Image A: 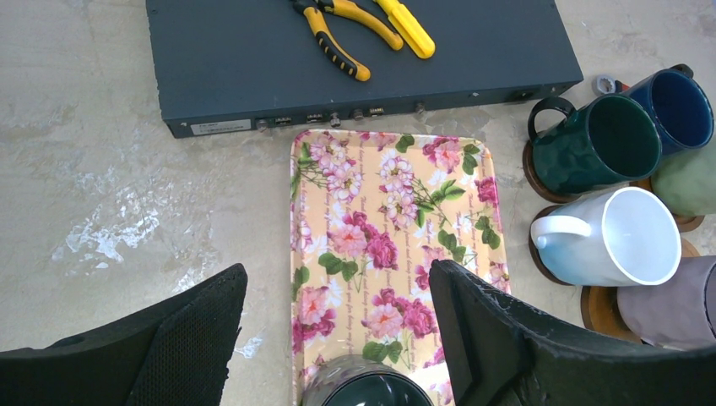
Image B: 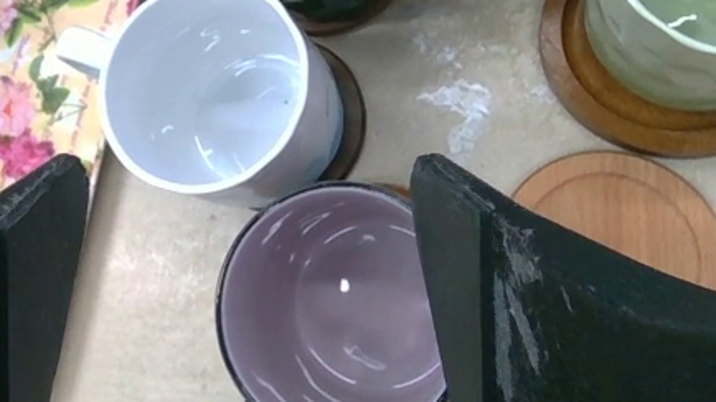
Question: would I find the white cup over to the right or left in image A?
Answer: right

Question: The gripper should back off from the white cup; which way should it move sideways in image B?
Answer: right

